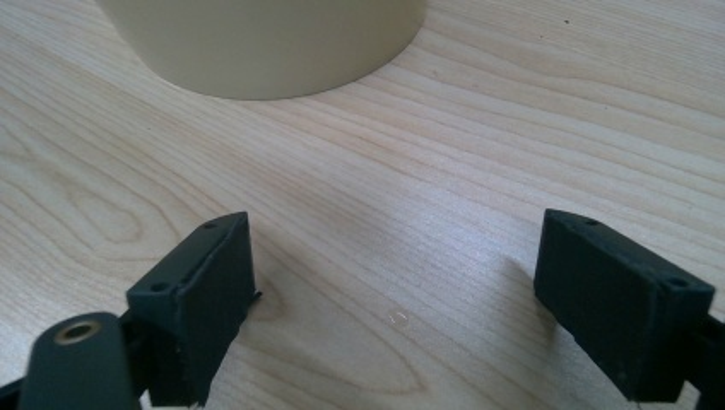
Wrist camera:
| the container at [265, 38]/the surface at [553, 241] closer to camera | the surface at [553, 241] |
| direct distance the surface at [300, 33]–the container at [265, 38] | 0.4 inches |
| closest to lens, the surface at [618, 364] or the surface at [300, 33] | the surface at [618, 364] |
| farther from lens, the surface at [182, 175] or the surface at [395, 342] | the surface at [182, 175] |
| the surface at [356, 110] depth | 5.3 inches |
